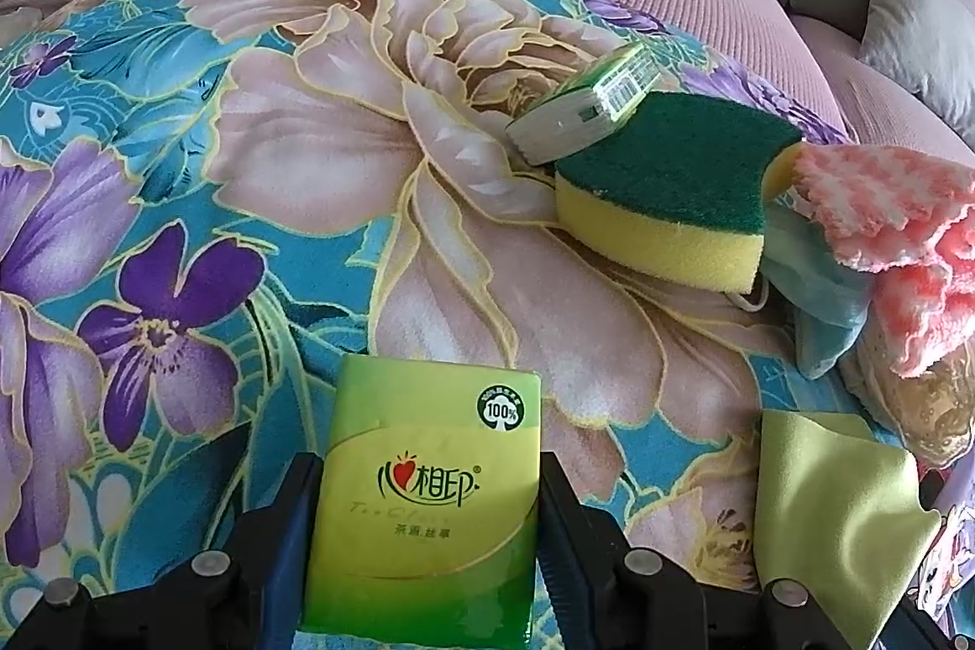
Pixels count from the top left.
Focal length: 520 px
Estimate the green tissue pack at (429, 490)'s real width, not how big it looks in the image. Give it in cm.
~4.5 cm
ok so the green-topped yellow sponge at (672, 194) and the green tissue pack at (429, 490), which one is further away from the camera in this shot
the green-topped yellow sponge
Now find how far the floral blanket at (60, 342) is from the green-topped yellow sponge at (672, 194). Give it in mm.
~202 mm
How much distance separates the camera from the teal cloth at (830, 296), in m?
~0.138 m
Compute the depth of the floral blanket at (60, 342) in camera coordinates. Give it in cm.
~13.8 cm
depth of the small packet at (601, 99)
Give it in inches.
~6.3 in
